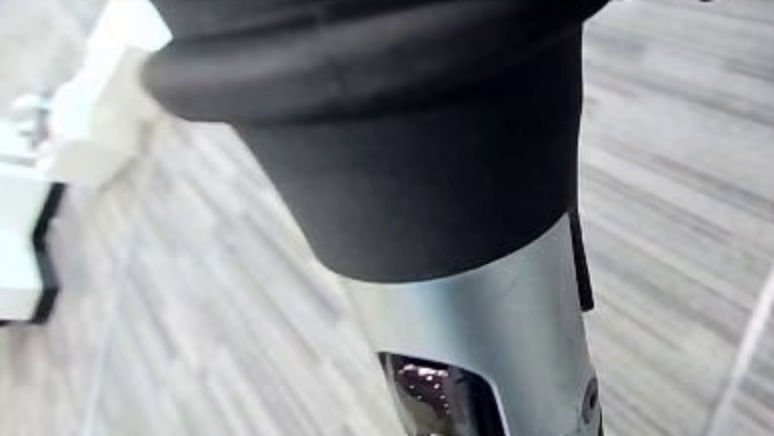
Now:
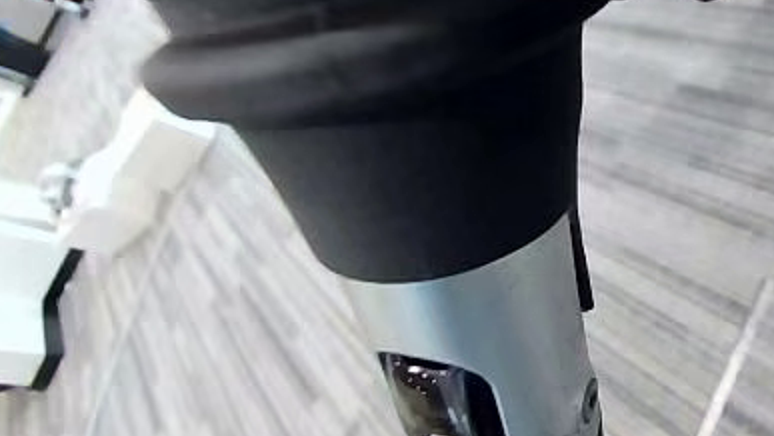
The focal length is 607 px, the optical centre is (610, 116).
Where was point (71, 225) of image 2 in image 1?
[51, 158]
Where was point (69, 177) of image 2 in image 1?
[42, 108]
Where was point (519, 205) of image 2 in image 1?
on the gripper
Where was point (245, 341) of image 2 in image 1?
[254, 265]
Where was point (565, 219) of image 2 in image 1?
on the gripper
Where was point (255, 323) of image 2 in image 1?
[262, 247]
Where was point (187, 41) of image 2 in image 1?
on the gripper
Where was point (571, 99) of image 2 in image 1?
on the gripper
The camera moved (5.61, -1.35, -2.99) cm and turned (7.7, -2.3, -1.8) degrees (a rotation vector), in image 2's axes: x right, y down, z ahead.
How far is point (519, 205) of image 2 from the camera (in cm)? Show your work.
Same point in image 1: it moves with the camera, so can't triangulate
Depth by eye ≈ 6.2 cm
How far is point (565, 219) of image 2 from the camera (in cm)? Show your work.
Same point in image 1: it moves with the camera, so can't triangulate
Depth by eye ≈ 7.0 cm
